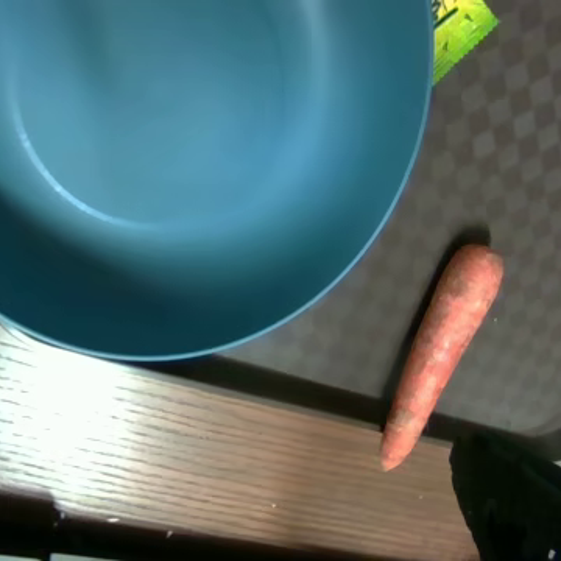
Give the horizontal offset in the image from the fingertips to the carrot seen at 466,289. About 13.0 centimetres right, I think.
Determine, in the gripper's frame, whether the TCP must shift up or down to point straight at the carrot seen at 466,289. Move down.
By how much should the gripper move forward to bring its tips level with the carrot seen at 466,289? About 16.2 centimetres, forward only.
